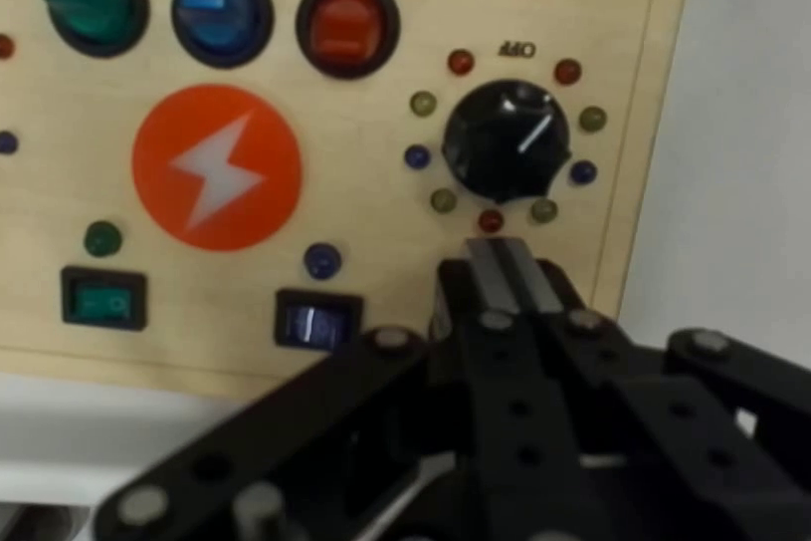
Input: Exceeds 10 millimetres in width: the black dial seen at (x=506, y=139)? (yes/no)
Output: Yes.
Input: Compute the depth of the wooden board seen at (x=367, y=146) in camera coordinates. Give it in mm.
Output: About 164 millimetres.
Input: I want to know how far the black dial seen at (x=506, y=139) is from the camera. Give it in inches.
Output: About 6.0 inches.
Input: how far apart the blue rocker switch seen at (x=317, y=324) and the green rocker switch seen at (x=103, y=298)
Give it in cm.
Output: About 5.3 centimetres.
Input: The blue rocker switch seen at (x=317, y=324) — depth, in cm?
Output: About 17.7 centimetres.
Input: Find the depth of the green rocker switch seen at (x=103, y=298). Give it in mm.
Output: About 180 millimetres.
